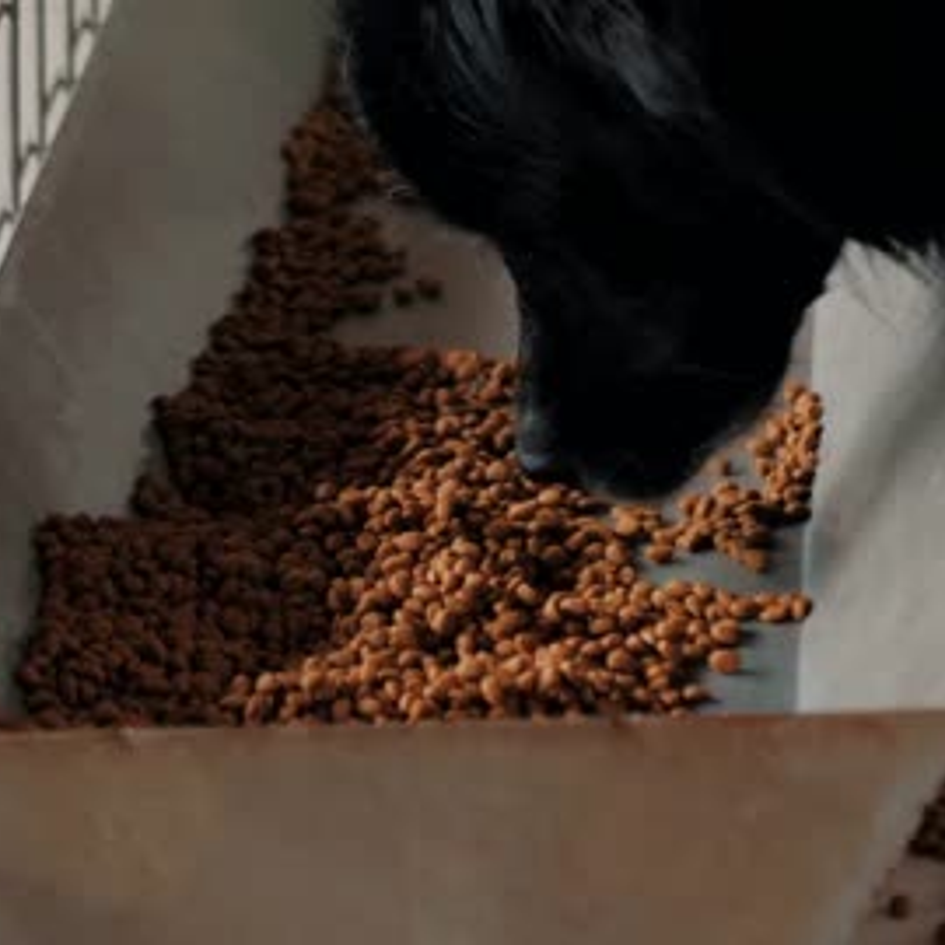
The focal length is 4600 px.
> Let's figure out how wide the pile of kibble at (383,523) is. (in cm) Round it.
31 cm, roughly.
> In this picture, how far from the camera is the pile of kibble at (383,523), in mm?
Depth: 1925 mm.
